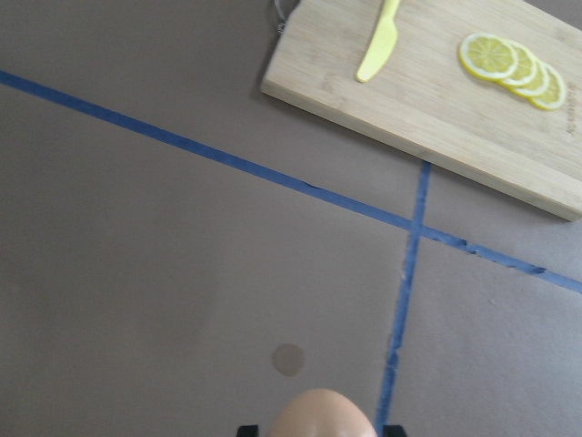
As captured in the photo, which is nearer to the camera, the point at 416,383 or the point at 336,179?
the point at 416,383

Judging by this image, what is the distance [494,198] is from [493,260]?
0.062 m

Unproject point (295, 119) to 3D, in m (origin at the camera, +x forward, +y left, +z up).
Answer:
(0.366, -0.003, 0.087)

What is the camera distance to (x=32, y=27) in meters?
0.328

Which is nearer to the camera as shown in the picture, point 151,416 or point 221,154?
point 151,416

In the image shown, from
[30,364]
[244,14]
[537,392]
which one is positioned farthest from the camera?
[244,14]

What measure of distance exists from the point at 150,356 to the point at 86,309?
0.052 metres

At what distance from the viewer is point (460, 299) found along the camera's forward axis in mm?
354

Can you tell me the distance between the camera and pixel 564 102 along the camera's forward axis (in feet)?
1.452

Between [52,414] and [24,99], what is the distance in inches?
8.64

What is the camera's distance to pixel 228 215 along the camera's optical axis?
323 millimetres

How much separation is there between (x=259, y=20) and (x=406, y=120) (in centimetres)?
16.2

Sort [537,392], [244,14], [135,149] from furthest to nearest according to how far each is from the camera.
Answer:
[244,14] > [537,392] > [135,149]

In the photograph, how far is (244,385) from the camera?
0.288 meters

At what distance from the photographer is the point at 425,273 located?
1.157 ft

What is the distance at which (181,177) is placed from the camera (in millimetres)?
323

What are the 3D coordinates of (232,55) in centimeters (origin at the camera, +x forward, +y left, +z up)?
(36.9, 5.1, 14.4)

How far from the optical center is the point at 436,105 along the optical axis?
39.2 centimetres

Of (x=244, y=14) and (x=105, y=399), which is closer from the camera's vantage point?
(x=105, y=399)

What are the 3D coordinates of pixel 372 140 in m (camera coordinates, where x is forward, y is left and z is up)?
(0.381, -0.073, 0.072)

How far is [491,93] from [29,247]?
420 mm

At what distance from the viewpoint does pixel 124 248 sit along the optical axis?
11.63 inches

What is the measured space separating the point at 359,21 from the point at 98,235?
0.299 metres
